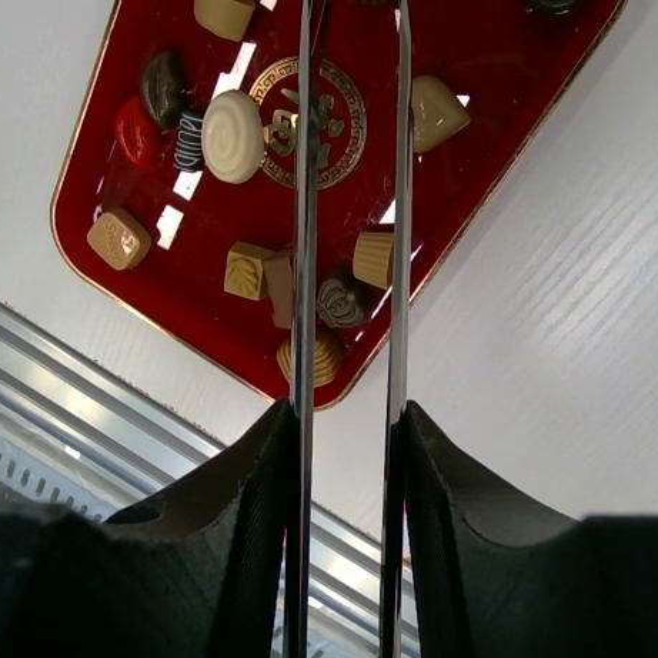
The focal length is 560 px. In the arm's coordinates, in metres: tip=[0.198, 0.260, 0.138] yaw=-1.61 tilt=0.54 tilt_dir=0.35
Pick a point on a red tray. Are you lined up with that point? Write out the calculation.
Red tray: at (508, 57)
Spot straight below the gripper: (404, 296)
Error right in the picture ≈ 0.035 m
Error up in the picture ≈ 0.094 m
Picture right, in the arm's axes = (cos(yaw), sin(yaw)) = (cos(-1.61), sin(-1.61)) = (-0.039, -0.999)
Picture up, in the arm's axes = (-sin(yaw), cos(yaw)) = (0.999, -0.039)
Move = error right × picture right + error up × picture up = 0.035 × (-0.039, -0.999) + 0.094 × (0.999, -0.039) = (0.093, -0.039) m
Target = tip + move = (0.198, 0.260) + (0.093, -0.039) = (0.291, 0.221) m
Length of the move = √(0.093² + (-0.039)²) = 0.101 m
Lined up (within 0.02 m)? 0.101 ≥ 0.02, so no
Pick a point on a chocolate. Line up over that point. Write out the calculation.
Chocolate: at (163, 82)
Spot straight below the gripper: (404, 296)
Error right in the picture ≈ -0.106 m
Error up in the picture ≈ 0.087 m
Picture right, in the arm's axes = (cos(yaw), sin(yaw)) = (cos(-1.61), sin(-1.61)) = (-0.039, -0.999)
Picture up, in the arm's axes = (-sin(yaw), cos(yaw)) = (0.999, -0.039)
Move = error right × picture right + error up × picture up = -0.106 × (-0.039, -0.999) + 0.087 × (0.999, -0.039) = (0.091, 0.103) m
Target = tip + move = (0.198, 0.260) + (0.091, 0.103) = (0.289, 0.363) m
Length of the move = √(0.091² + 0.103²) = 0.137 m
Lined up before moving (within 0.02 m)? 0.137 ≥ 0.02, so no
